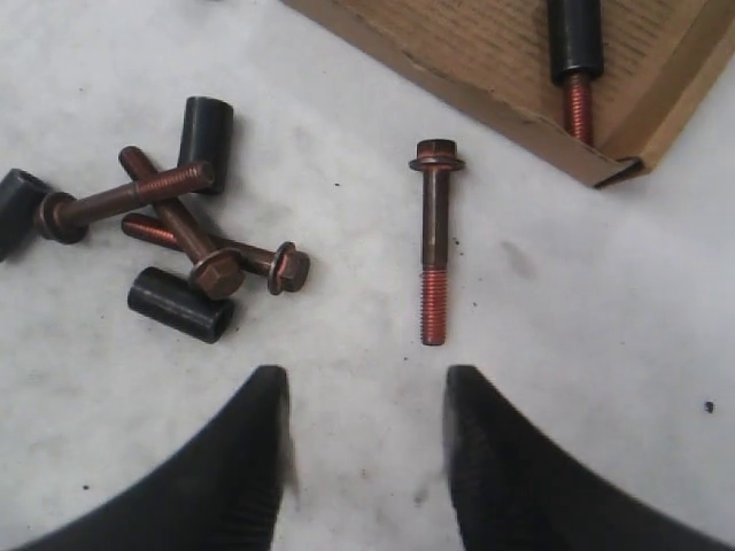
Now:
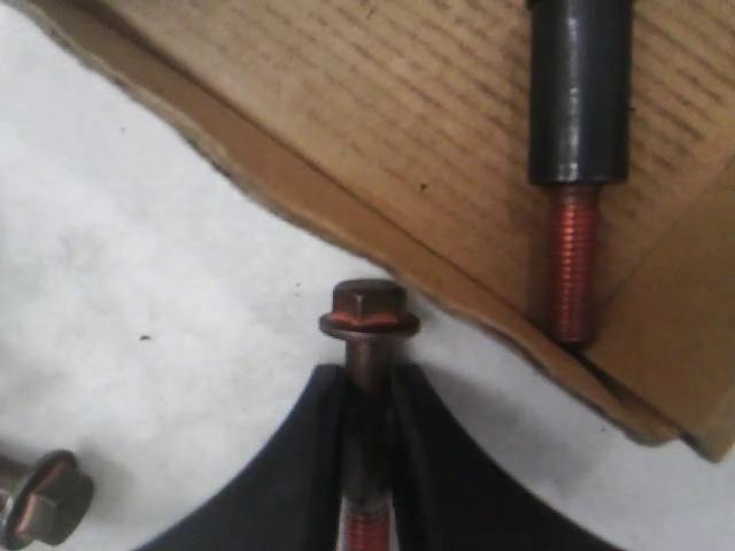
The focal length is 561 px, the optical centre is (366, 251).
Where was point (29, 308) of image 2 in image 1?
[271, 172]
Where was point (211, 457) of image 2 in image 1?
[374, 252]
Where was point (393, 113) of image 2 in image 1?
[473, 53]
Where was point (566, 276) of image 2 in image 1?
[576, 126]
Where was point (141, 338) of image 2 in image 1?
[334, 184]
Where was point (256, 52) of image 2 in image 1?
[397, 28]
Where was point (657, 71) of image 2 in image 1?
[619, 22]
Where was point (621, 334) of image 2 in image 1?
[609, 151]
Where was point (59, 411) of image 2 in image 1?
[286, 230]
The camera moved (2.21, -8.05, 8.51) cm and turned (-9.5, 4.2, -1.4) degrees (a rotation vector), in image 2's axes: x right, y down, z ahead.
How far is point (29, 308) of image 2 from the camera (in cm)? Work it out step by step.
Same point in image 1: (271, 172)
Lens distortion: small
Without the rotation = (271, 172) rotated by (9.5, -4.2, 1.4) degrees = (227, 69)
Shift in y = 69 − 308 = -239 px
Pixels from centre = 69 − 251 = -182 px
Depth = (focal length × move down − pixels from centre × move ahead) / shift = (561 × (-8.05) − (-182) × 8.51) / (-239) = (-4516.05 − (-1548.82)) / (-239) = -2967.23 / (-239) = 12.4 cm
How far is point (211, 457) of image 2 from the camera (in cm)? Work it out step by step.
Same point in image 1: (374, 252)
Lens distortion: small
Without the rotation = (374, 252) rotated by (9.5, -4.2, 1.4) degrees = (334, 158)
Shift in y = 158 − 457 = -299 px
Pixels from centre = 158 − 251 = -93 px
Depth = (focal length × move down − pixels from centre × move ahead) / shift = (561 × (-8.05) − (-93) × 8.51) / (-299) = (-4516.05 − (-791.43)) / (-299) = -3724.62 / (-299) = 12.5 cm
